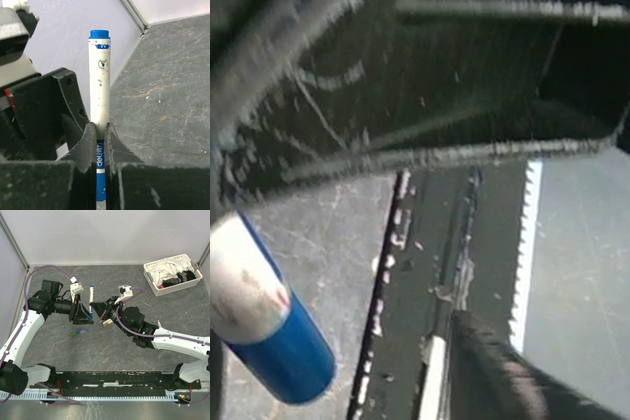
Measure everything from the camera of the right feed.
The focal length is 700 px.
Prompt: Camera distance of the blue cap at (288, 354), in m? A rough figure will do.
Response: 0.12 meters

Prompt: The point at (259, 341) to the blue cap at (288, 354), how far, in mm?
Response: 8 millimeters

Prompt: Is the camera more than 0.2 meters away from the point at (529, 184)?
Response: Yes

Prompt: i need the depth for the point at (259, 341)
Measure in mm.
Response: 113 millimeters

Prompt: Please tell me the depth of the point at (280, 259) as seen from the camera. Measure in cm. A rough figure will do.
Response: 42 centimeters

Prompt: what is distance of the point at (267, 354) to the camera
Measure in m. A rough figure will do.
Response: 0.12 meters

